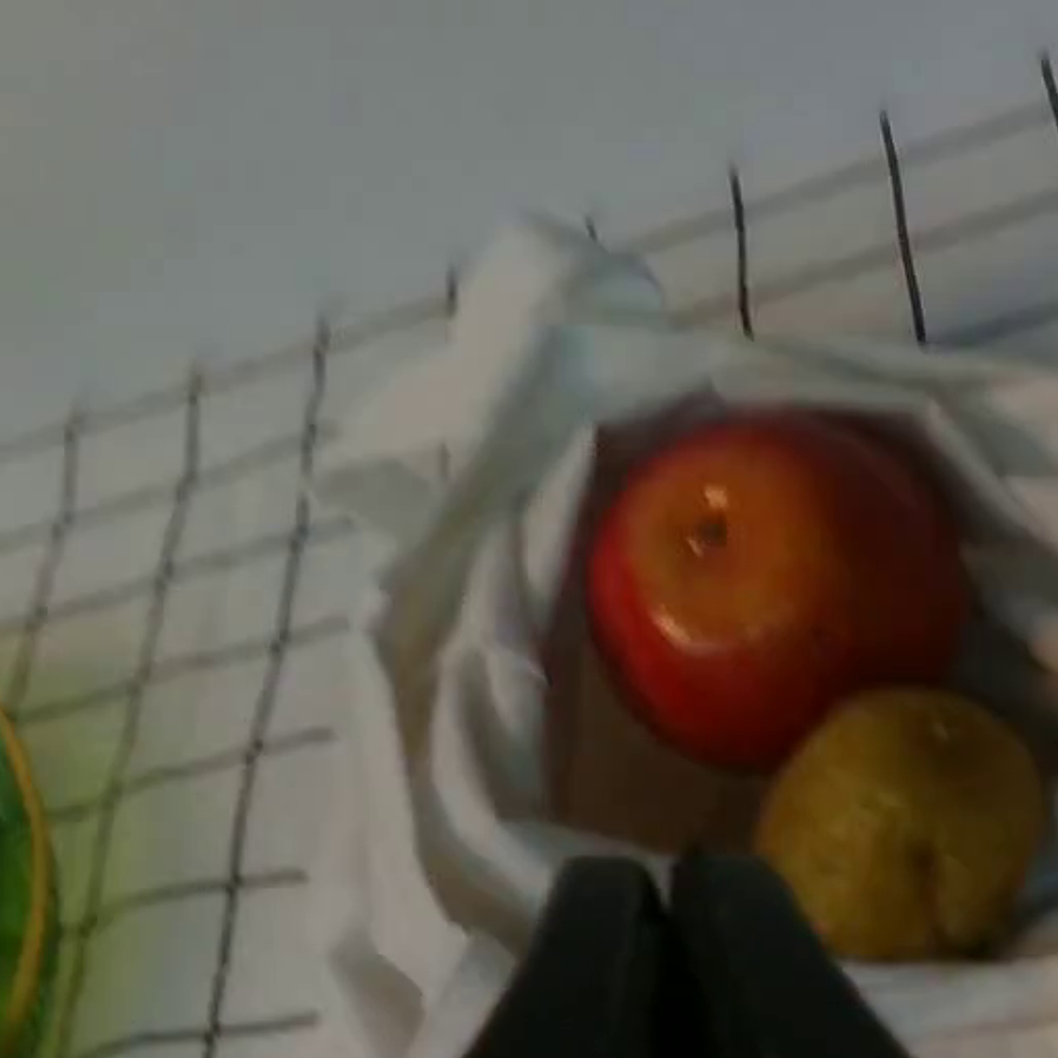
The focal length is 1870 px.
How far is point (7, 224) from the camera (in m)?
0.61
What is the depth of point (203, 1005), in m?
0.48
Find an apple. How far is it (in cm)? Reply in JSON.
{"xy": [777, 574], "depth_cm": 39.3}
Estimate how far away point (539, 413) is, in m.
0.43
